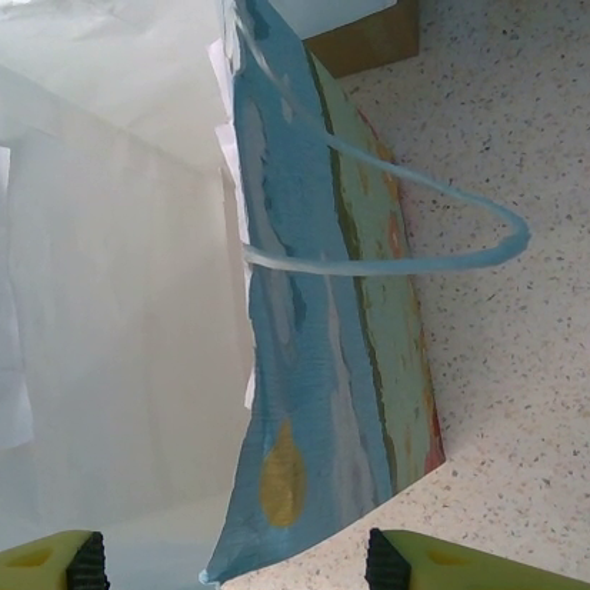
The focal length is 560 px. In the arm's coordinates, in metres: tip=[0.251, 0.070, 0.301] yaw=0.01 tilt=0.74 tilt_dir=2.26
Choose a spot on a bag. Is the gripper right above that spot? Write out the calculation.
Bag: at (149, 360)
Spot straight below the gripper: (468, 439)
Gap right in the image ≈ -0.146 m
Gap up in the image ≈ 0.047 m
Image right, in the arm's axes = (cos(yaw), sin(yaw)) = (cos(0.01), sin(0.01)) = (1.000, 0.010)
Image up, in the arm's axes = (-sin(yaw), cos(yaw)) = (-0.010, 1.000)
Move = gap right * image right + gap up * image up = -0.146 * (1.000, 0.010) + 0.047 * (-0.010, 1.000) = (-0.146, 0.046) m
Goal = tip + move = (0.251, 0.070) + (-0.146, 0.046) = (0.105, 0.116) m
Distance to move = sqrt((-0.146)^2 + 0.046^2) = 0.153 m
Lined up (within 0.02 m)? 0.153 >= 0.02, so no
